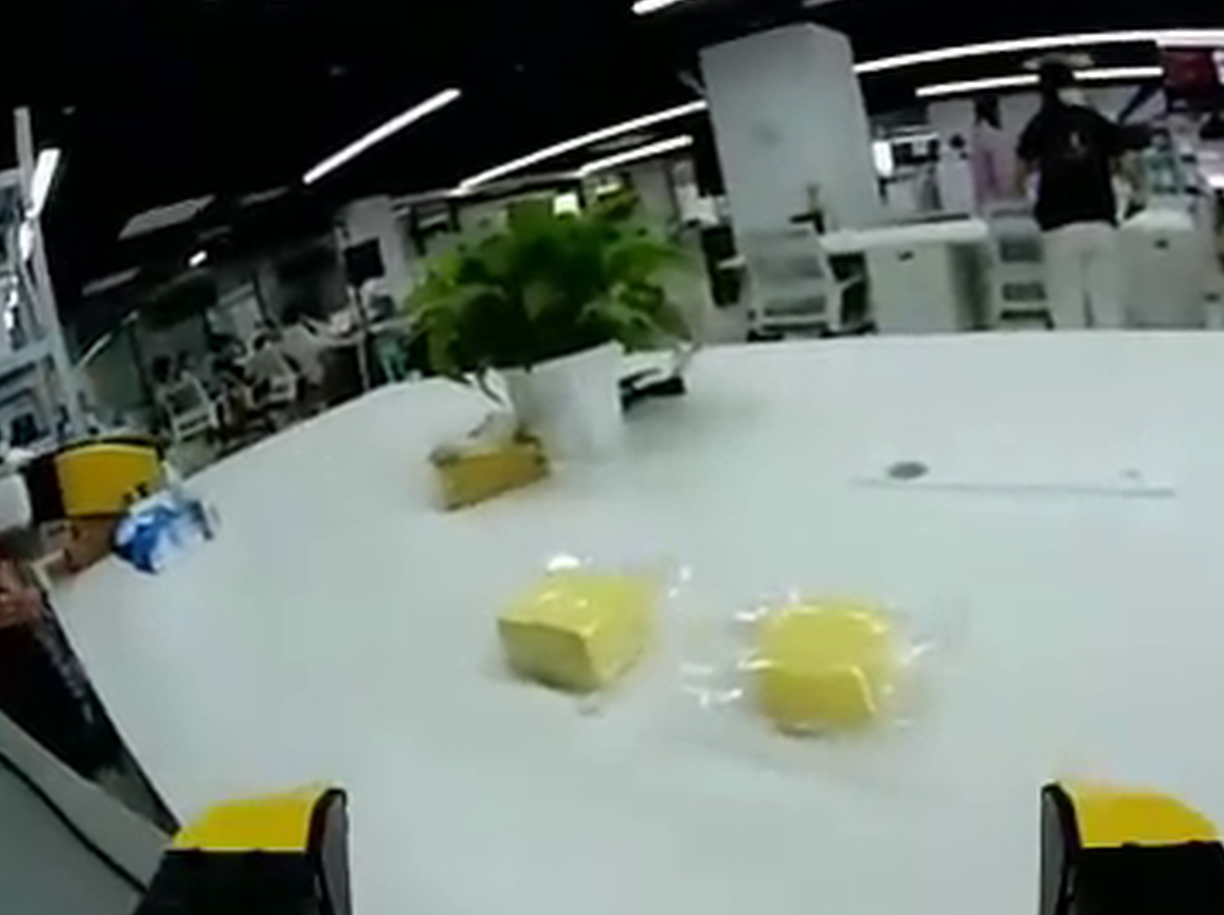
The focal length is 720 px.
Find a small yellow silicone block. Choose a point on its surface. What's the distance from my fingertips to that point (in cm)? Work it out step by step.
Where the fingertips would meet: pixel (752, 774), depth ~ 12.8 cm
Small yellow silicone block: pixel (578, 628), depth ~ 42.9 cm
Forward = object depth - fingertip depth = 42.9 - 12.8 = 30.1 cm
Right of the fingertips ~ -8.2 cm
Down from the fingertips ~ 3.4 cm
Distance = sqrt(forward**2 + right**2 + down**2) = sqrt(30.1**2 + (-8.2)**2 + 3.4**2) = 31.4 cm
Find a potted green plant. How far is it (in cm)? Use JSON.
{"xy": [540, 299], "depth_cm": 77.4}
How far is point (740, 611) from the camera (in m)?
0.488
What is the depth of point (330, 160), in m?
5.001
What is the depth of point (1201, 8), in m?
3.753
